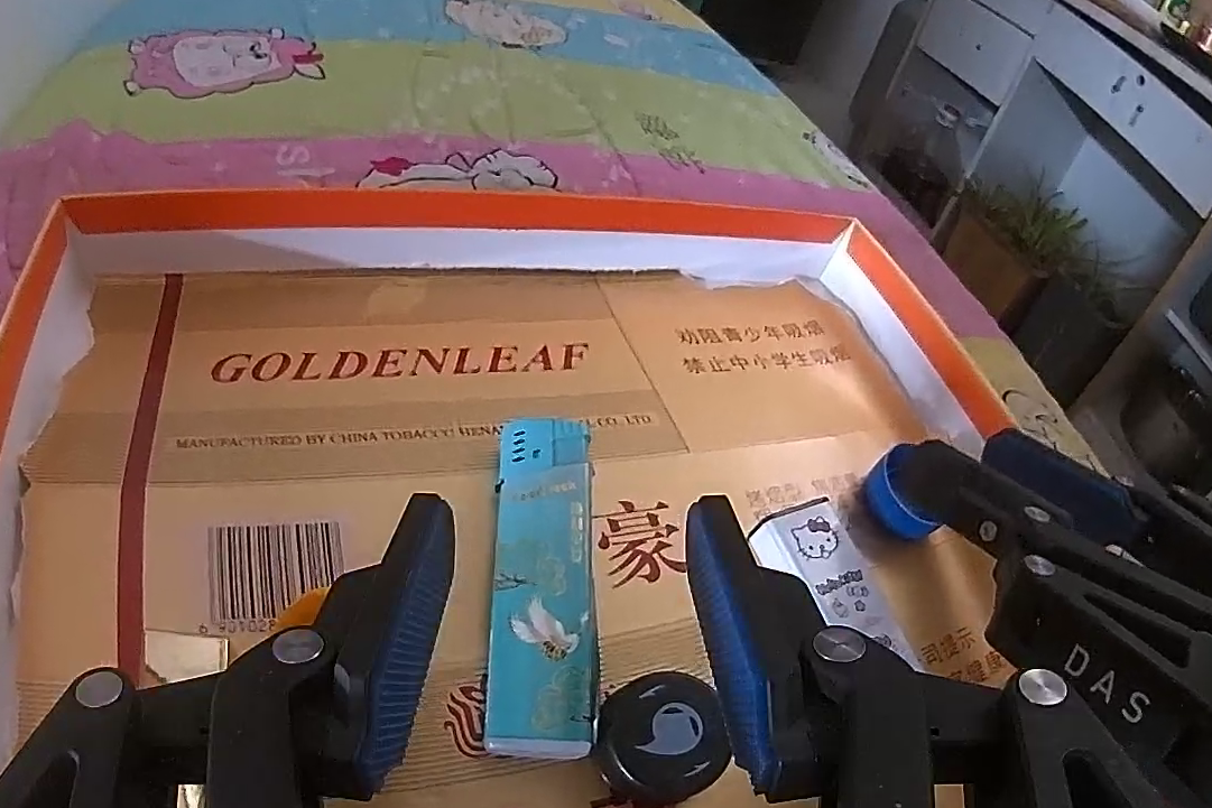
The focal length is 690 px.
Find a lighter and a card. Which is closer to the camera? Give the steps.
Lighter: at (540, 595), depth ≈ 14.2 cm
Card: at (825, 560), depth ≈ 16.6 cm
Compare the depths: 14.2 < 16.6
Closer: lighter
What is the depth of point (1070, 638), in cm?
9.3
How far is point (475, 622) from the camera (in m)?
0.144
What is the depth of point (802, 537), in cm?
17.0
